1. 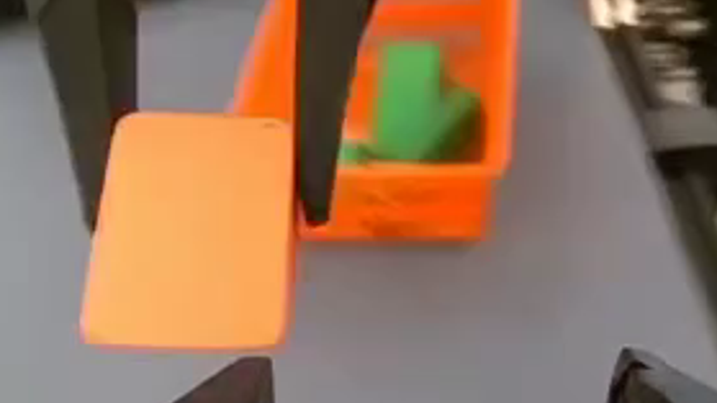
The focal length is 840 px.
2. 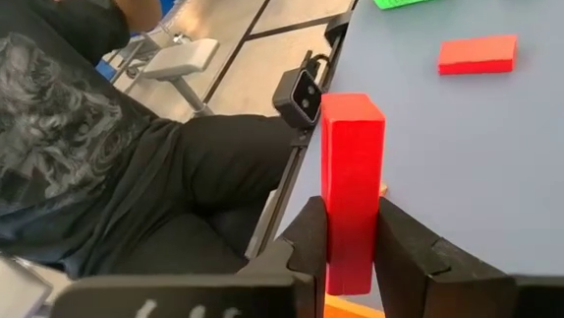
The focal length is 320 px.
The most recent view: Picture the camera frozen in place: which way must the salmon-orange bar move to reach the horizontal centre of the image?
Left
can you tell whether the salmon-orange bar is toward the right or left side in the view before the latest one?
Left
